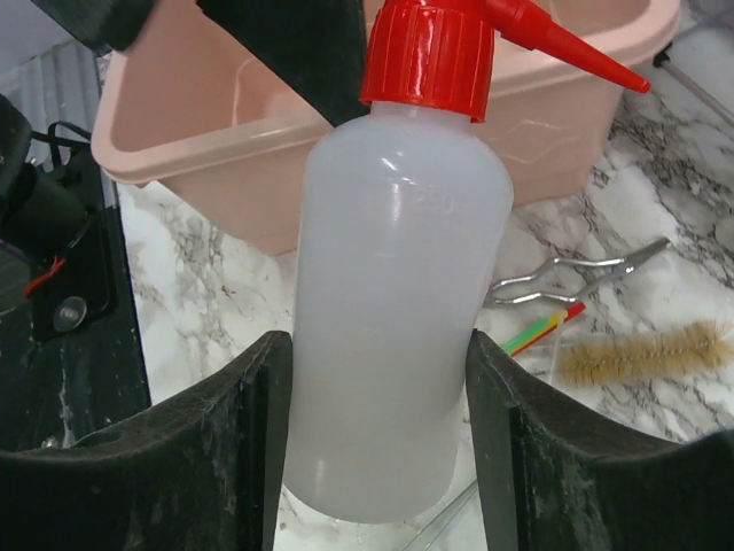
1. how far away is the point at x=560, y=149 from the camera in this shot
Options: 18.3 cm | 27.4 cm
27.4 cm
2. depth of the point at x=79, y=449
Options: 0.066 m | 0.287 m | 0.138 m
0.066 m
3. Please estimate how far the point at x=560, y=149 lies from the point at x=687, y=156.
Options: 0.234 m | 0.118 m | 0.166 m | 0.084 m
0.118 m
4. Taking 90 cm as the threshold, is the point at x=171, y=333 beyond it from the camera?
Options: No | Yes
No
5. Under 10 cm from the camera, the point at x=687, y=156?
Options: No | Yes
No
